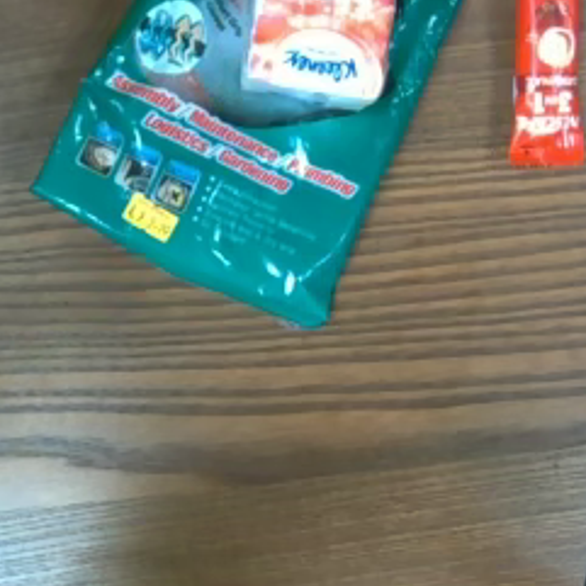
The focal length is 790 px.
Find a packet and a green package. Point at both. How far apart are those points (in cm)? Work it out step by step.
Packet: pixel (550, 139), depth ≈ 34.3 cm
Green package: pixel (254, 86), depth ≈ 32.0 cm
Difference across the image ≈ 13.1 cm
Depth difference = 34.3 − 32.0 = 2.3 cm
Total distance = √(difference across the image² + depth difference²) = √(13.1² + 2.3²) = 13.3 cm
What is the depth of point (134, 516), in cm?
37.3
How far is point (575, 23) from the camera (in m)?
0.339
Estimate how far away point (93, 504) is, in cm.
37.2
